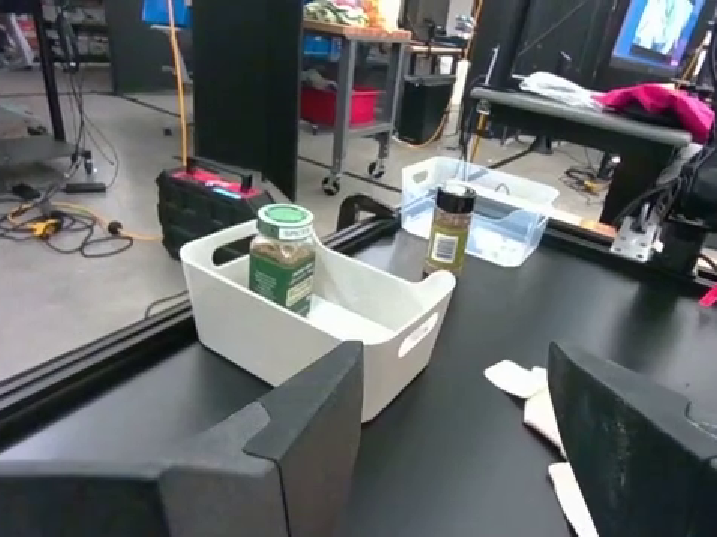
Which piece, left or right, would the dark black lid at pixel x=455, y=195 land in if the picture were sliced top to bottom at a point between the green-lidded spice jar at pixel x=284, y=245 and the dark black lid?
[1] left [2] right
[2]
Should an alarm that triggers when the green-lidded spice jar is right of the gripper in the camera view stay silent?
[1] yes [2] no
[1]
